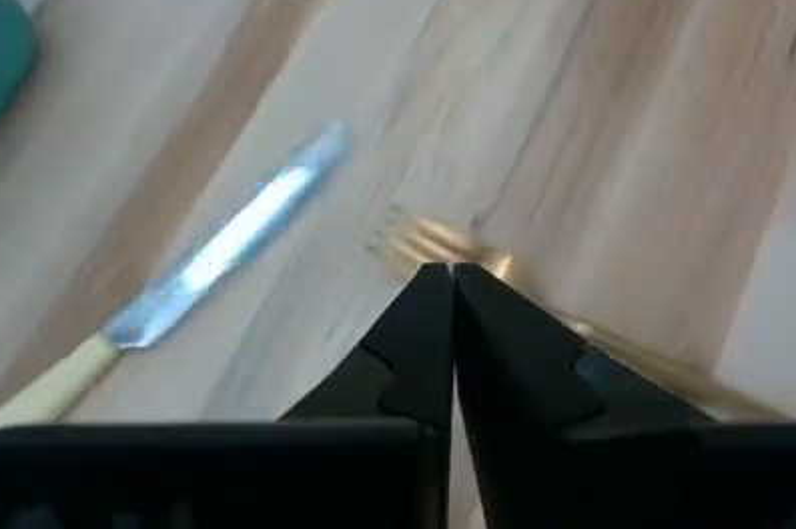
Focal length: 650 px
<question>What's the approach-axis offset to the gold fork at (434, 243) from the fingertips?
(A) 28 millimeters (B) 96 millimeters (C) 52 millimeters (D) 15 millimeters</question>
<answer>B</answer>
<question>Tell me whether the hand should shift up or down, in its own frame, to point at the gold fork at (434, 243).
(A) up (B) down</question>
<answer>B</answer>
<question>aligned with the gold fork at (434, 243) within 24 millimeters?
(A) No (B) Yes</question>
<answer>A</answer>
